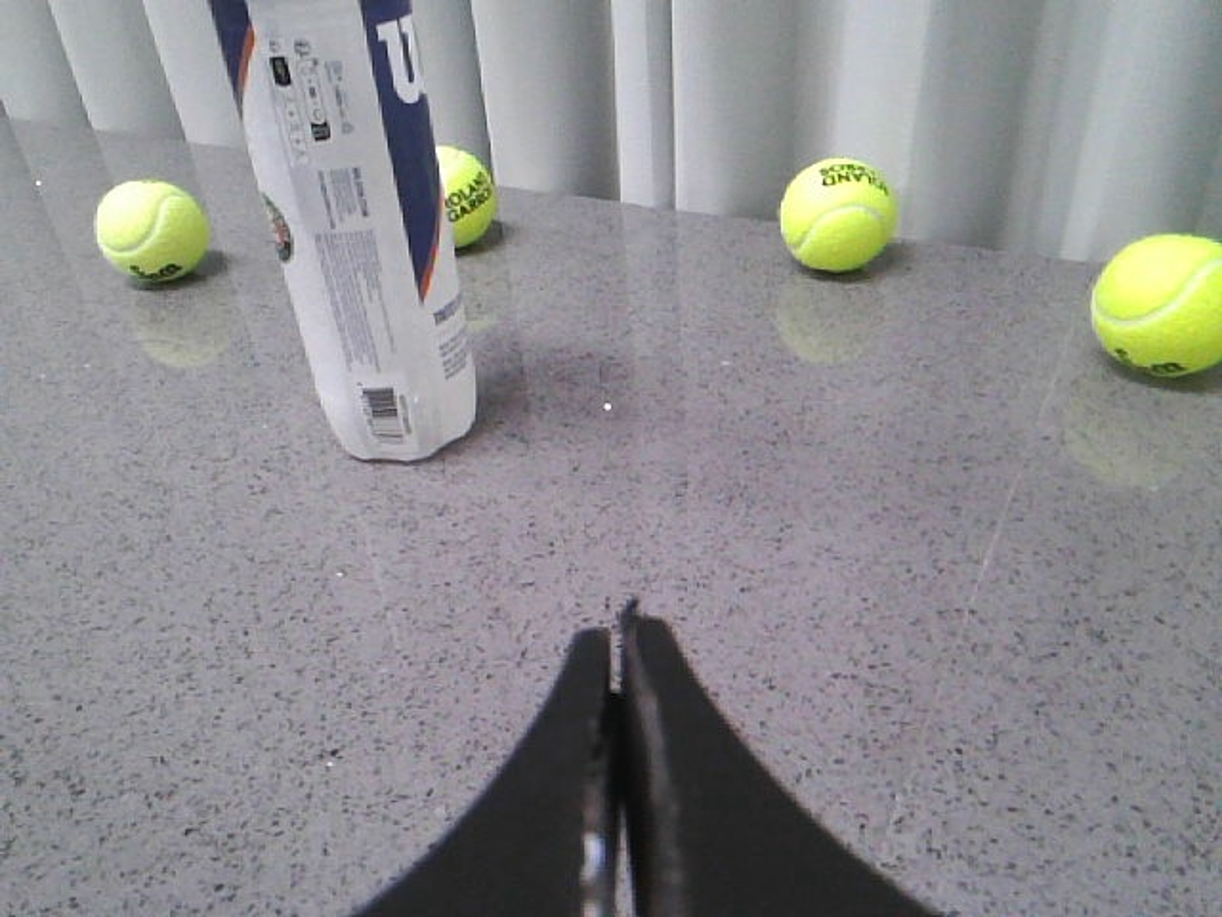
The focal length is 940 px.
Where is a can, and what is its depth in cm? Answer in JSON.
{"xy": [363, 230], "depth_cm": 37.1}
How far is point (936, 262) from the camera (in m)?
0.597
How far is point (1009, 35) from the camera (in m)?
0.563
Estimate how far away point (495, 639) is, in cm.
34.5
